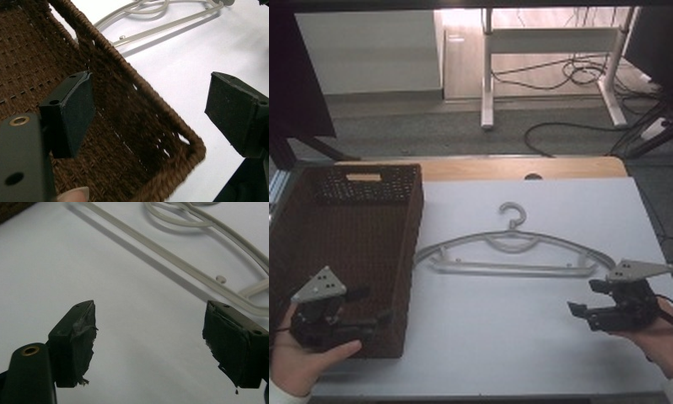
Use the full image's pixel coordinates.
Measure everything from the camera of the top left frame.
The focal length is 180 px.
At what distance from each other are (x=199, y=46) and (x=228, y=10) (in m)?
0.178

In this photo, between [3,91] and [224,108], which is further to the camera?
[3,91]

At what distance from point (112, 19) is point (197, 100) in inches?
8.68

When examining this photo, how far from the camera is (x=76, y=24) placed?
0.545 feet

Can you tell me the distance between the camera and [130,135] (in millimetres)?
197

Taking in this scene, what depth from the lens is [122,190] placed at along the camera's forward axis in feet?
0.644

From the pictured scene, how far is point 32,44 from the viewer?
282 mm

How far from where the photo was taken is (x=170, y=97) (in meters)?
0.279

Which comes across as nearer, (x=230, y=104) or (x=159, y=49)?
(x=230, y=104)

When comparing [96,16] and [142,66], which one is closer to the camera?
[142,66]

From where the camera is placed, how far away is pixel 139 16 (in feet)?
1.206

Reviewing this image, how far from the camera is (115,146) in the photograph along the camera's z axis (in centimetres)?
22.1

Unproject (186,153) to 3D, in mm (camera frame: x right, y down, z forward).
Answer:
(33, 33, 115)

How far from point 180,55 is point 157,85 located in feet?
0.281

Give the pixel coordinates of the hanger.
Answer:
[159,29]

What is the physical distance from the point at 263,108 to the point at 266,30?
0.466 metres

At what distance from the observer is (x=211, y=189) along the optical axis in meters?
0.217

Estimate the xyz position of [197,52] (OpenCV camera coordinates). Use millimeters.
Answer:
(121, -92, 342)
